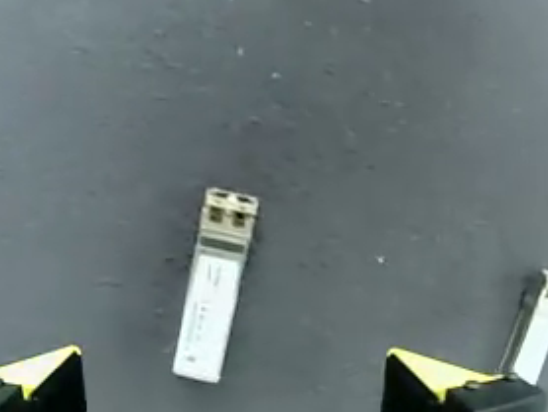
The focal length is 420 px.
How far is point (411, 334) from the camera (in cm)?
11.4
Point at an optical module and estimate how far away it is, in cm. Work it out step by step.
Pixel: (213, 286)
Edges: (188, 280), (238, 291)
Span in pixels = sqrt((238 - 188)^2 + (291 - 280)^2) = 51 px
Real span ≈ 1.4 cm
Distance = focal length * real span / span in pixels = 420 * 1.4 / 51 = 11.5 cm
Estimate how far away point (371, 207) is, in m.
0.113
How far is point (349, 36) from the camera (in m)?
0.111
